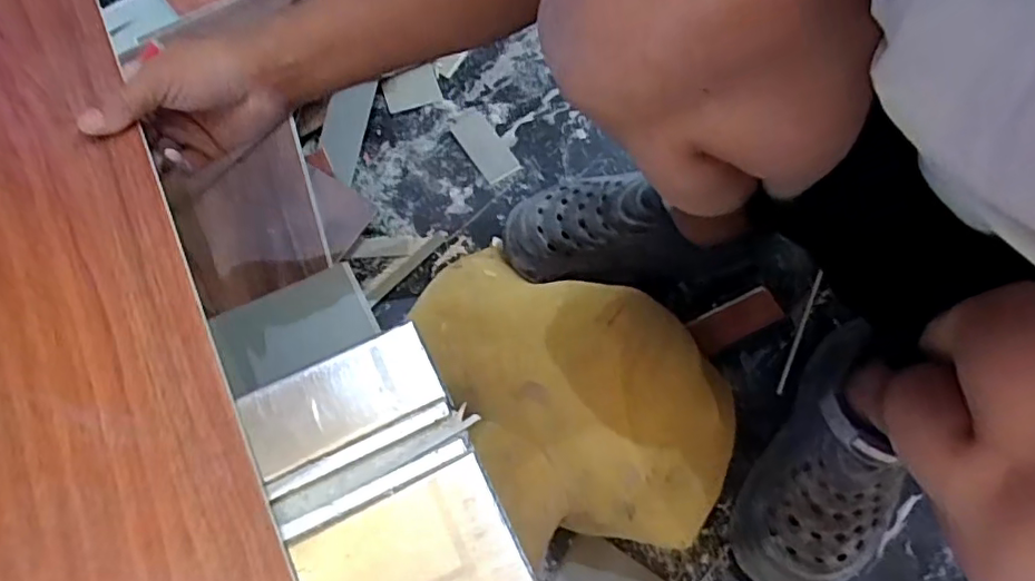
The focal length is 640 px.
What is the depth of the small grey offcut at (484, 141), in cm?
78.8
